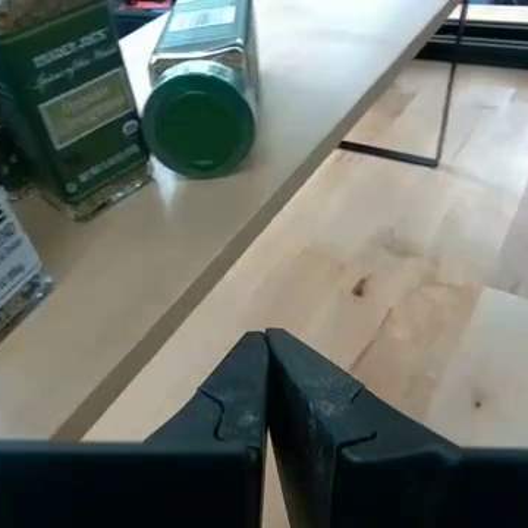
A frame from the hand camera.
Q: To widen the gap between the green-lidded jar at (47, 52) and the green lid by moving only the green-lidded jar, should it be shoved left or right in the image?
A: left
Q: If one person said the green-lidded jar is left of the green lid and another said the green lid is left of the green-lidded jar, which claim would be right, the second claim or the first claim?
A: the first claim
